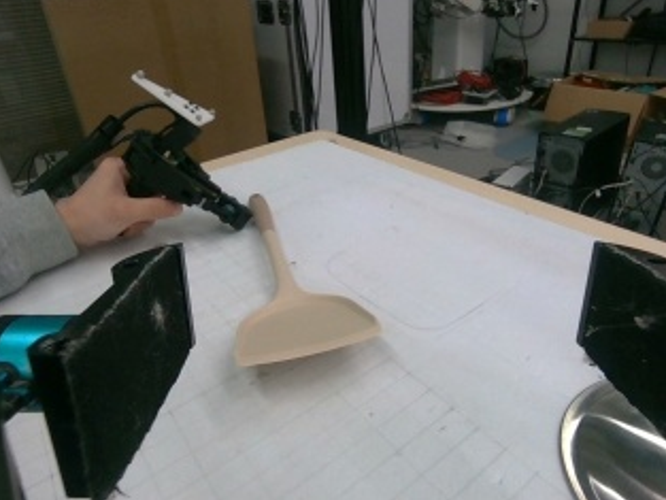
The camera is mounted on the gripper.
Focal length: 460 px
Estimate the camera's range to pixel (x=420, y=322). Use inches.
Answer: 14.3 inches
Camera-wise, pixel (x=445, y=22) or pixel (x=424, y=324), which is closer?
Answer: pixel (x=424, y=324)
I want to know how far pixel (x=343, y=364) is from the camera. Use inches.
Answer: 13.0 inches
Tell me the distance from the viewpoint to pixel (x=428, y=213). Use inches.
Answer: 20.7 inches
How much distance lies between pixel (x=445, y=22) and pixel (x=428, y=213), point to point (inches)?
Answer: 127.3 inches
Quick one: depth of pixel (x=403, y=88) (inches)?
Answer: 113.8 inches
